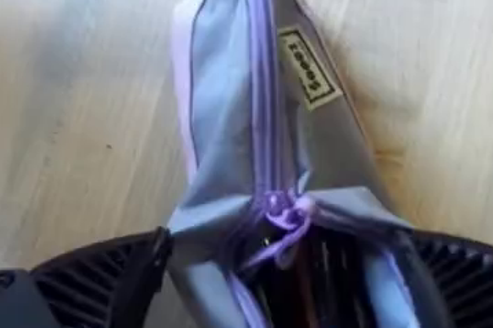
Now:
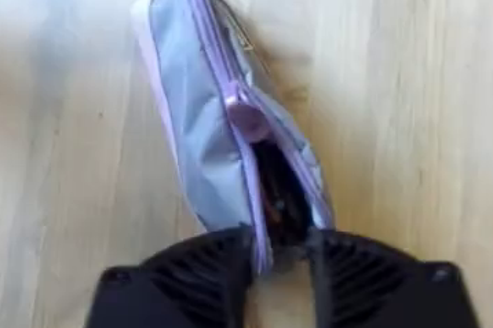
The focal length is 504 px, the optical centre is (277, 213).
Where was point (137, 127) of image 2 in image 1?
[154, 172]
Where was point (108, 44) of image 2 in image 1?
[136, 51]
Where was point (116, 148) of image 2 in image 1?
[121, 196]
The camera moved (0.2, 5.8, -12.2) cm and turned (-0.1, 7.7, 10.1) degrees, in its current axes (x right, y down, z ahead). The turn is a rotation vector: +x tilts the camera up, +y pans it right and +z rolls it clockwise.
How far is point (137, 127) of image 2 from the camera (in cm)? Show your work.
In image 1: (154, 172)
Lens distortion: small
Without the rotation = (154, 172) rotated by (0.1, -7.7, -10.1) degrees = (74, 199)
Parallax in y = 199 - 127 = 72 px
Pixels from centre = 199 - 213 = -14 px
Depth = (focal length * move down - pixels from centre * move ahead) / parallax = (504 * 5.8 - (-14) * (-12.2)) / 72 = (2923.2 - 170.8) / 72 = 2752.4 / 72 = 38.2 cm
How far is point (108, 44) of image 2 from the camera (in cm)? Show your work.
In image 1: (136, 51)
Lens distortion: small
Without the rotation = (136, 51) rotated by (0.1, -7.7, -10.1) degrees = (31, 76)
Parallax in x = 31 - 108 = -77 px
Pixels from centre = 31 - 277 = -246 px
Depth = (focal length * move right - pixels from centre * move ahead) / parallax = (504 * 0.2 - (-246) * (-12.2)) / (-77) = (100.8 - 3001.2) / (-77) = -2900.4 / (-77) = 37.7 cm
